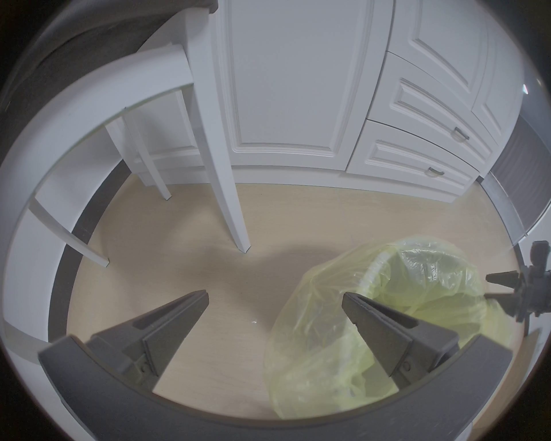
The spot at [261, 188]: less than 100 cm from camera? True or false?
True

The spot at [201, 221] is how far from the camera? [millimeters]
426

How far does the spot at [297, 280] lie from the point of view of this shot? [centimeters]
33.7

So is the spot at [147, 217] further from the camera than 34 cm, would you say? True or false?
True

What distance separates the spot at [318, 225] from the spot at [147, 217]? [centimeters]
58.3

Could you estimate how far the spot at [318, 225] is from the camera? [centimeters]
43.0

